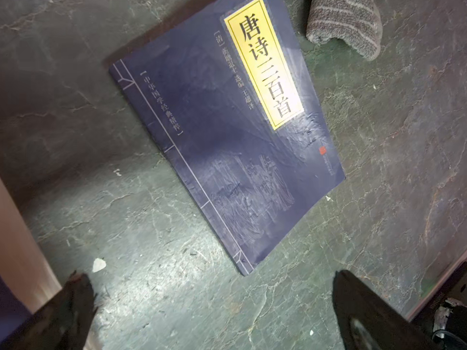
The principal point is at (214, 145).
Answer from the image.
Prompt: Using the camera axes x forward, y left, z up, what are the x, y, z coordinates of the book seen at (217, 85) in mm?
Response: (191, -3, 44)

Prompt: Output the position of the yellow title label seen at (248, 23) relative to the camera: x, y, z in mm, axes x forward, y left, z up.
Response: (187, -27, 88)

